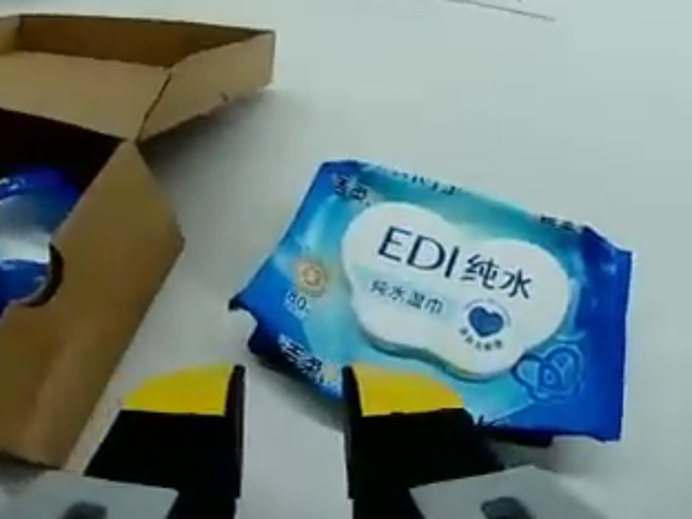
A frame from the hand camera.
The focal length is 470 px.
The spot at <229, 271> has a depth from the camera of 26 cm.
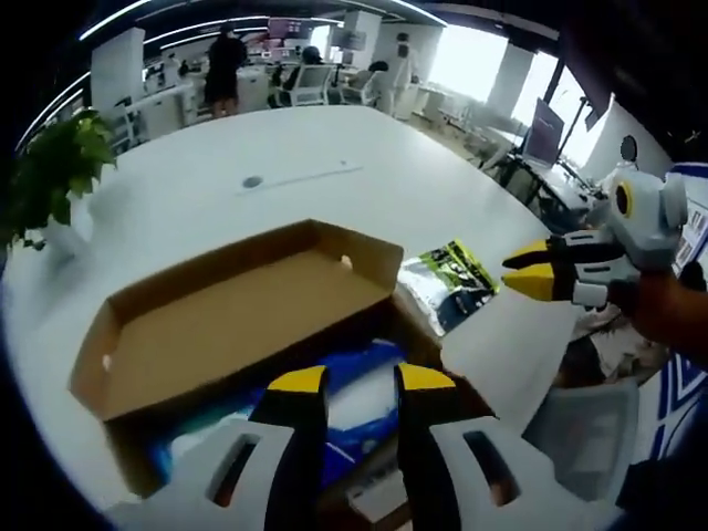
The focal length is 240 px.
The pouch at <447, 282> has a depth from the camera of 33 cm.
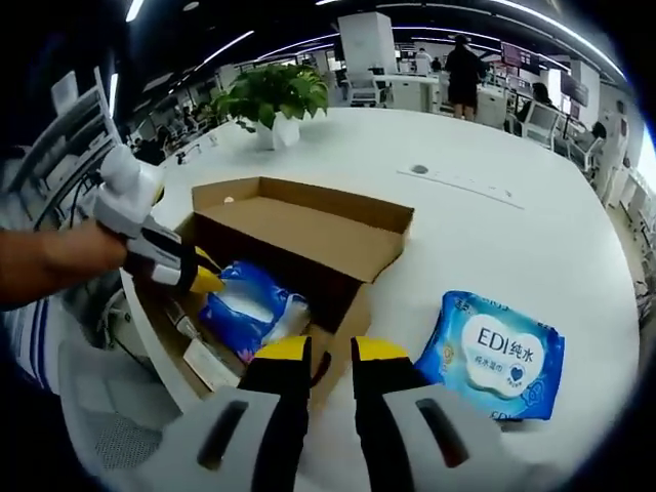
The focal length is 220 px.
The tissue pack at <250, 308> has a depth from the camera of 21 cm.
